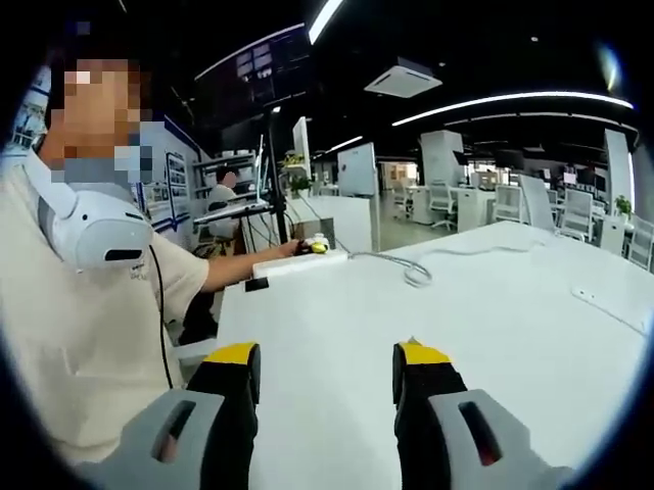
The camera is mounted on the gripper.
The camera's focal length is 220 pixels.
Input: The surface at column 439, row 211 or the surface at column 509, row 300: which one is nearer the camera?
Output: The surface at column 509, row 300, it seems.
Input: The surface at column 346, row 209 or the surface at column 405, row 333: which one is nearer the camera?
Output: The surface at column 405, row 333, it seems.
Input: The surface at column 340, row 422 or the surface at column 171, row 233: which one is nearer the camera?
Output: The surface at column 340, row 422, it seems.
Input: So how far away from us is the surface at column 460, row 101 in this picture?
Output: Close to 283cm.
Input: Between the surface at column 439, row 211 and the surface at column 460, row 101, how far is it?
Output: The distance is about 234cm.
